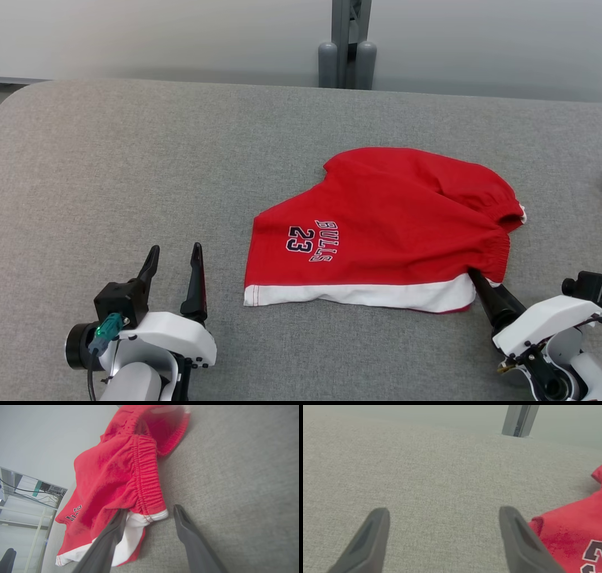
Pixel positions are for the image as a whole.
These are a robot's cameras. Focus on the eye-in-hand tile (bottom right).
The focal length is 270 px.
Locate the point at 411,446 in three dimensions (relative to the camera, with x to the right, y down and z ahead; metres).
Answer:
(-0.048, -0.051, 0.328)

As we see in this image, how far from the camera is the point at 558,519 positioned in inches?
7.57

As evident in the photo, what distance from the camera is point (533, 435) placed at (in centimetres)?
69.3

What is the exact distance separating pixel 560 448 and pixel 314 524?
32.6 centimetres

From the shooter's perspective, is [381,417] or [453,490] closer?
[453,490]

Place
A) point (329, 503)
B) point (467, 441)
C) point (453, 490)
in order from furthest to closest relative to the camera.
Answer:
1. point (467, 441)
2. point (453, 490)
3. point (329, 503)

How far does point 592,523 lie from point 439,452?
0.589ft

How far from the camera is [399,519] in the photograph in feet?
0.718

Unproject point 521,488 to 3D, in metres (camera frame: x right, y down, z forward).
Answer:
(0.068, -0.001, 0.273)

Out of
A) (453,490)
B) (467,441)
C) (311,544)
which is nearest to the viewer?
(311,544)

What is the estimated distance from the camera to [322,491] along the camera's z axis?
0.770ft

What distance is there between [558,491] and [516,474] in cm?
4.5

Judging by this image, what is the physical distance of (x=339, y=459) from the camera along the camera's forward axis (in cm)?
27.9

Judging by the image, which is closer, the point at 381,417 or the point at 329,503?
the point at 329,503

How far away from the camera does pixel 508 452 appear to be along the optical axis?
1.135 feet

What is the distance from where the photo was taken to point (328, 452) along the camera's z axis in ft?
0.947

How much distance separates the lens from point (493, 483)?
0.902ft

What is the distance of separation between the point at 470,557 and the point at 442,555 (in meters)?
0.020

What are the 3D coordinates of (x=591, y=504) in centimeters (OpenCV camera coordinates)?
(11.2, 1.3, 22.2)

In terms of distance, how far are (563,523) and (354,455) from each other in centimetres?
21.4

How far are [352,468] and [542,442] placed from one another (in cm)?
27.1

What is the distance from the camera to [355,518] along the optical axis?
0.213m

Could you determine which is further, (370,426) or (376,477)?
(370,426)
